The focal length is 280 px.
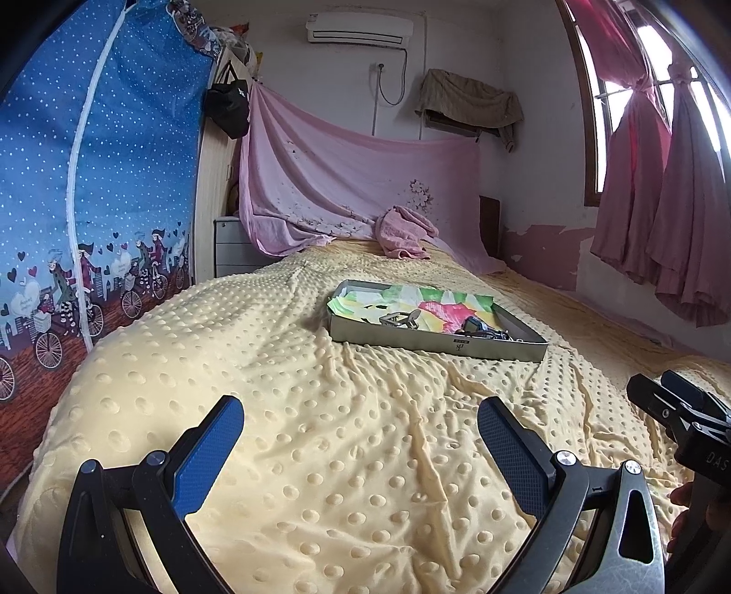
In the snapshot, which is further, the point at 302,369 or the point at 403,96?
the point at 403,96

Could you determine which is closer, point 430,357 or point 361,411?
point 361,411

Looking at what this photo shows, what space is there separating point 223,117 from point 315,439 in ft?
4.799

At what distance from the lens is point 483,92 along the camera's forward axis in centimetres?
143.9

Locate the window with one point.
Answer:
(665, 96)

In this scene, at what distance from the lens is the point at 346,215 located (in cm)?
156.1

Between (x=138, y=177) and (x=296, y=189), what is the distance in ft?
3.408

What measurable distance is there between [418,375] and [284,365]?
149mm

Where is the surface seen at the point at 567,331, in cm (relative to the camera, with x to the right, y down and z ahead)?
(66.4, 4.2, 72.7)

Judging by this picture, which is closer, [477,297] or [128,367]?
[128,367]

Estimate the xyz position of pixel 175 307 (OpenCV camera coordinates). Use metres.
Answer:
(-0.255, -0.014, 0.327)

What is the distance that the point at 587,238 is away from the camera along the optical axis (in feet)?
3.384

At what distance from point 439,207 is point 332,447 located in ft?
6.222

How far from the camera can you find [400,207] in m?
1.591

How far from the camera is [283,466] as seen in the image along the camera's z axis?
176 millimetres

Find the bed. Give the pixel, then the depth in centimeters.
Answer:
(366, 434), 22.6 centimeters

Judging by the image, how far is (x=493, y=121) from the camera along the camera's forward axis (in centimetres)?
152.0

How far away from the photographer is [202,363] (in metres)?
0.189

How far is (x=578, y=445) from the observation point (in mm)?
202
